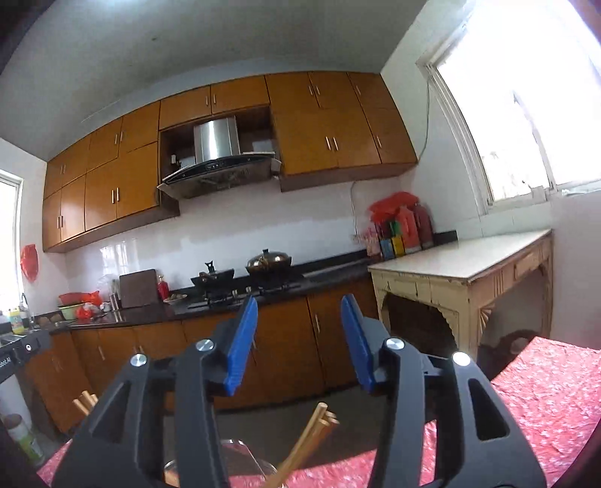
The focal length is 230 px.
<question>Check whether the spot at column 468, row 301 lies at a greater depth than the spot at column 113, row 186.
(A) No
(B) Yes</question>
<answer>A</answer>
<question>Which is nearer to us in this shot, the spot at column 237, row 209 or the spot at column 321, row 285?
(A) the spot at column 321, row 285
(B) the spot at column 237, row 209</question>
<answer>A</answer>
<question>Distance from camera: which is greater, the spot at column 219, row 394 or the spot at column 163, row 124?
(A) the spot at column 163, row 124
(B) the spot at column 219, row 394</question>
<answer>A</answer>
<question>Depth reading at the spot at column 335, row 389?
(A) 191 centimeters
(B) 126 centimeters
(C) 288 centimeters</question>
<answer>B</answer>
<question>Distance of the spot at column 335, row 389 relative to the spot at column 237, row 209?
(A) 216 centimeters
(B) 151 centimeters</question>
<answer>B</answer>
